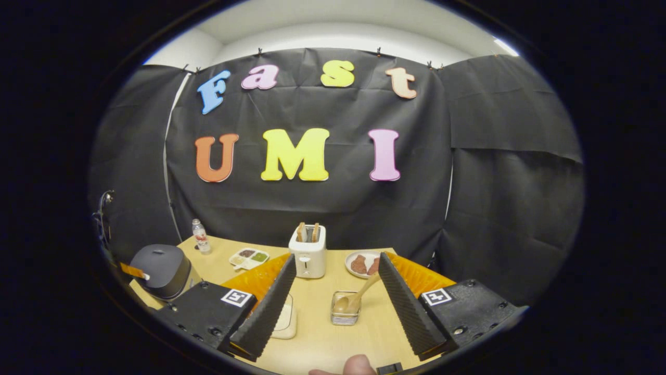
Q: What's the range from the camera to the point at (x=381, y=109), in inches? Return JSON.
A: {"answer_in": 32.7}
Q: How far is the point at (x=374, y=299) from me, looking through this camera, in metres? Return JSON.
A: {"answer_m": 0.420}
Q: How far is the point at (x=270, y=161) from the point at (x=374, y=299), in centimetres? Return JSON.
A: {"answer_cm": 84.3}
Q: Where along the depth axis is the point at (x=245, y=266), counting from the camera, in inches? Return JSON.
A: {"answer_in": 21.6}
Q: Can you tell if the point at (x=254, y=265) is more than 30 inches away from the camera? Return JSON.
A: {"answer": false}
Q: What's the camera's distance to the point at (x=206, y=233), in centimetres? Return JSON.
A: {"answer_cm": 81.3}
